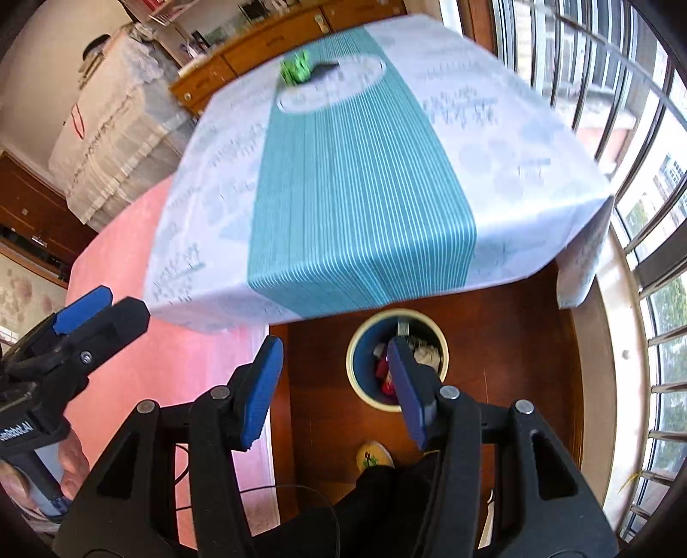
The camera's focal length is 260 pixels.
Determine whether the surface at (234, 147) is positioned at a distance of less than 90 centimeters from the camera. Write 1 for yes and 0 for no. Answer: 1
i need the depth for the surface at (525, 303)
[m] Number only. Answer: 0.683
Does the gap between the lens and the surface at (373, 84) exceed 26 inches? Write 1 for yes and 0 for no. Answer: 0
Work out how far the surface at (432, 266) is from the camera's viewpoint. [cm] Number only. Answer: 24.0
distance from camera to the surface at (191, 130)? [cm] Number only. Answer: 117.2
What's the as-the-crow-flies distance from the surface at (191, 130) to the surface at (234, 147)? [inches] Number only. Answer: 45.2
